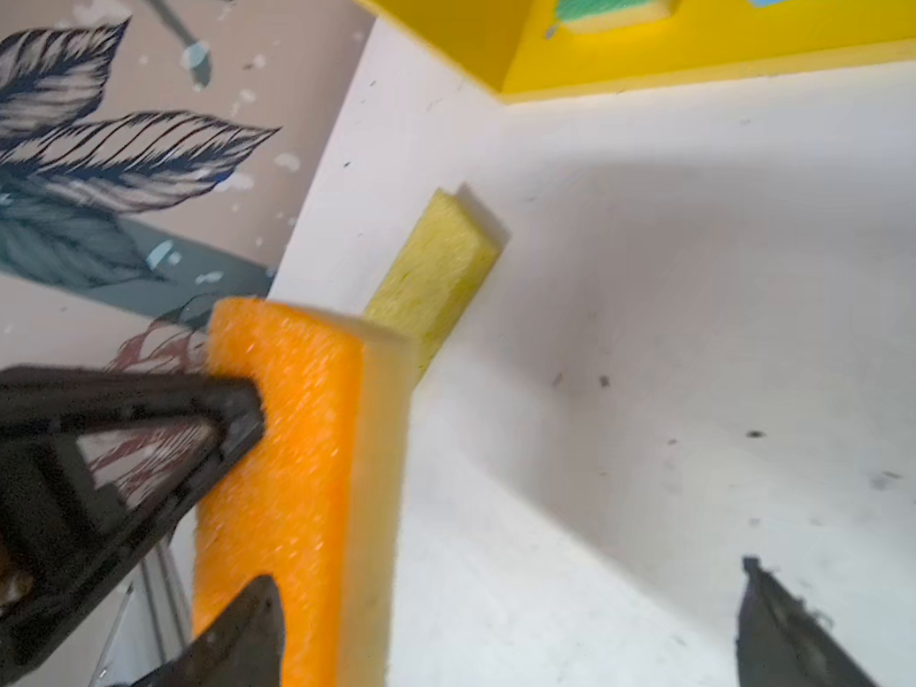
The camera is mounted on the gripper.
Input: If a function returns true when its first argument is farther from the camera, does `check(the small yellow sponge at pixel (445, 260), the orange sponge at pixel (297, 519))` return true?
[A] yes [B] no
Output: A
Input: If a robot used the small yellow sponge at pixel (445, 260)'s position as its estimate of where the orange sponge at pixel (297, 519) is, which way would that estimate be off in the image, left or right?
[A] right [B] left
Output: A
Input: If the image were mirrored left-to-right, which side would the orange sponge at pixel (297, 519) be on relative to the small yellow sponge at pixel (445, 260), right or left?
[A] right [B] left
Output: A
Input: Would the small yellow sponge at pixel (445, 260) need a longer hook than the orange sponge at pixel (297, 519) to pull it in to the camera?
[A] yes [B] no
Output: A
